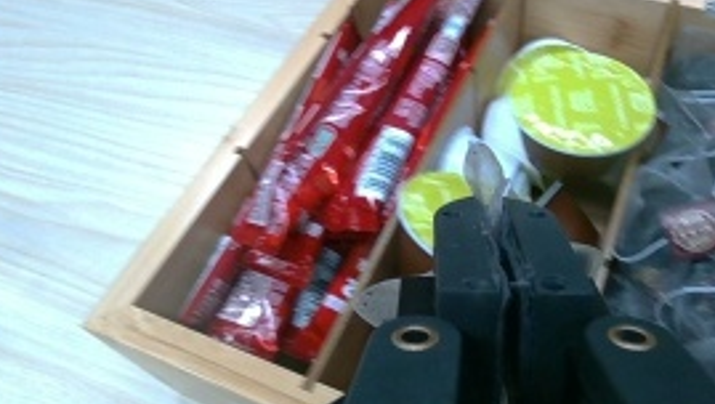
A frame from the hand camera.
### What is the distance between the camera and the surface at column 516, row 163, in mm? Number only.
229

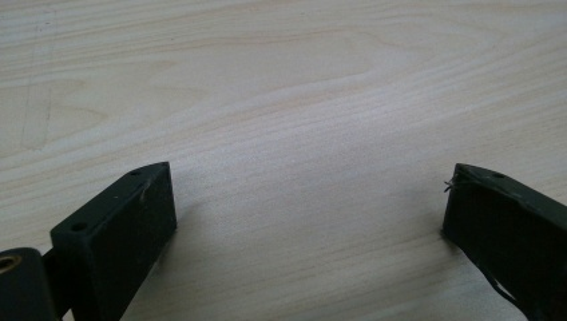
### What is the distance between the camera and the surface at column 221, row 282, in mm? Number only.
95

